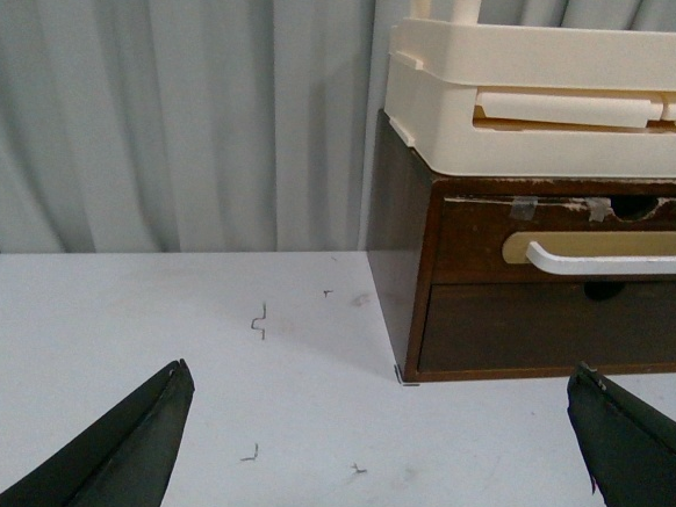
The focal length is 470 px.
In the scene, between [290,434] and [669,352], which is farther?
[669,352]

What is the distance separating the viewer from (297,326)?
545 millimetres

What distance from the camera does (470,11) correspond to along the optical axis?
0.339 m

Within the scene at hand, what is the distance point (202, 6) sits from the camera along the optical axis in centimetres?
52.6

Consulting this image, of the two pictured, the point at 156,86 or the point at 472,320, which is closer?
the point at 472,320

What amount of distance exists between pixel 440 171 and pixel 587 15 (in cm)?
37.5

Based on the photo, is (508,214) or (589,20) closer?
(508,214)

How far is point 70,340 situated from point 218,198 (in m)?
0.259

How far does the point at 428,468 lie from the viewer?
0.381 metres

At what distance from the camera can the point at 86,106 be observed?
0.560 metres

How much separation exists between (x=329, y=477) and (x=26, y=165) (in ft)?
1.810

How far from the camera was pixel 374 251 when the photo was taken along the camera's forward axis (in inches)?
24.66

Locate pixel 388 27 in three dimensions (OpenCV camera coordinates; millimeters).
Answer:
(58, -262, 544)

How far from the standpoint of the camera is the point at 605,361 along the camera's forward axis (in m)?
0.468

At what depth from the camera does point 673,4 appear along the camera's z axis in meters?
0.576

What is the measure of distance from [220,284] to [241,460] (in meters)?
0.284

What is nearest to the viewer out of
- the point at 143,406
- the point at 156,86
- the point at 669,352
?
the point at 143,406

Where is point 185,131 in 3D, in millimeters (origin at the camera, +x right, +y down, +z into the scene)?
(-195, -156, 593)

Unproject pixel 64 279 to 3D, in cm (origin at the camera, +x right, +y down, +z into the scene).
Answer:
(-37.4, 3.5, 62.1)

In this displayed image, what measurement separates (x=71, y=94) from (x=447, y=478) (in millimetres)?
583

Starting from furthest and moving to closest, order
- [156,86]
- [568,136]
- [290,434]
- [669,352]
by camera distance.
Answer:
1. [156,86]
2. [669,352]
3. [290,434]
4. [568,136]

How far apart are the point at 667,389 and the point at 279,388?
0.390 m

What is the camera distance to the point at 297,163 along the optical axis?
0.627 metres
